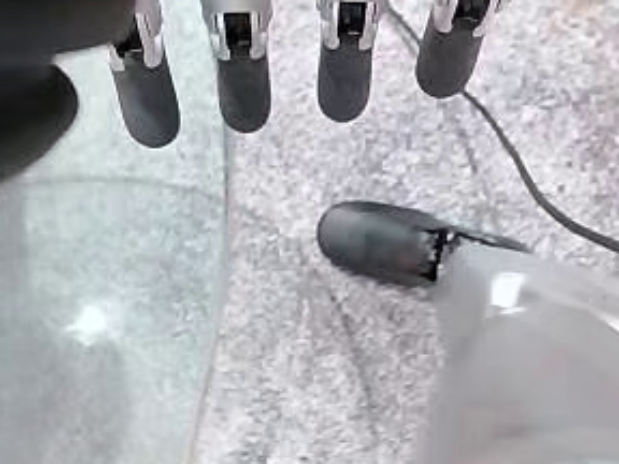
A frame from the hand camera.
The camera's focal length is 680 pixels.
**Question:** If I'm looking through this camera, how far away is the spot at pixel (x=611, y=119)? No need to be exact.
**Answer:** 66 cm

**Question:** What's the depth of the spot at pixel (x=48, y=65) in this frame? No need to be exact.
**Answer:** 7 cm

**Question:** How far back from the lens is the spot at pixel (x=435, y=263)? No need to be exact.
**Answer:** 61 cm

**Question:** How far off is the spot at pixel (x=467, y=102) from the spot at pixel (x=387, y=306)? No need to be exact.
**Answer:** 20 cm

